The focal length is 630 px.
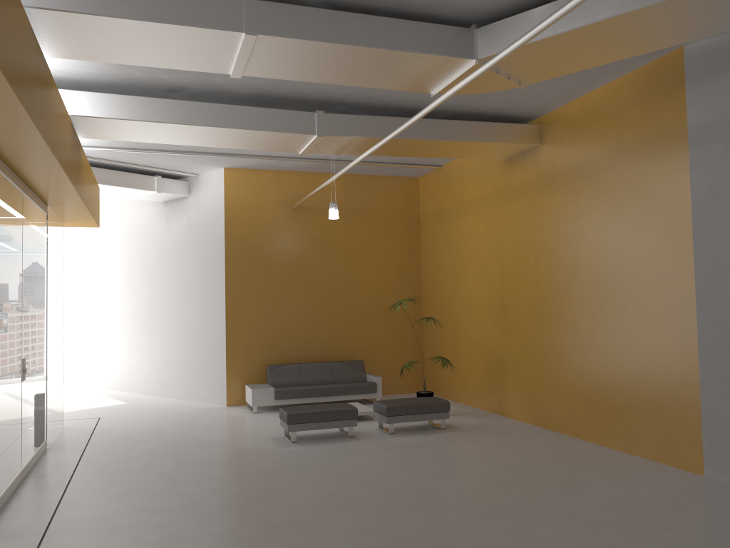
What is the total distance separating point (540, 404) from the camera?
9.22m

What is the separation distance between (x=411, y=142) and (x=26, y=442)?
6.01 m

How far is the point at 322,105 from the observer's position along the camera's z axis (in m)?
8.42

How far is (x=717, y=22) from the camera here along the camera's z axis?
5.25 metres

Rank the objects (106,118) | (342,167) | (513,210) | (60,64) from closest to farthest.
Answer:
(60,64) < (106,118) < (513,210) < (342,167)

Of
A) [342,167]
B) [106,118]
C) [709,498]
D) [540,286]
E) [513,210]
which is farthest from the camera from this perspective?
[342,167]

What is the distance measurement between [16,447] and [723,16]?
307 inches

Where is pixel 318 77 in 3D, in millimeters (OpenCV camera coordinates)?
(-466, -1961, 6311)

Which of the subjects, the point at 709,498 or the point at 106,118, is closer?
the point at 709,498

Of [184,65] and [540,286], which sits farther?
[540,286]

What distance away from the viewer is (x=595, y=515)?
17.6 feet

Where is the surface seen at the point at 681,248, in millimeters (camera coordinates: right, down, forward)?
(3378, -270, 6739)

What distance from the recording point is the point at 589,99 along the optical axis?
8.15 metres

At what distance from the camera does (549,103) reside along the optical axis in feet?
28.0

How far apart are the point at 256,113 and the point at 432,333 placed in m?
6.43

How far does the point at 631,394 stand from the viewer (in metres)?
7.46

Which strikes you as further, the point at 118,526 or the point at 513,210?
the point at 513,210

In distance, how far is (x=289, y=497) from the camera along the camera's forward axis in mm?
6071

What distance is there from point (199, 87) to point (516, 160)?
191 inches

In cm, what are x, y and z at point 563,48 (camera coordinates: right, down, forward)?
(180, -204, 573)

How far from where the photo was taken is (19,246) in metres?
6.86

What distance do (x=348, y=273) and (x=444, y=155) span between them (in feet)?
12.9

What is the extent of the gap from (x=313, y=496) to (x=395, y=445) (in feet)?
7.61
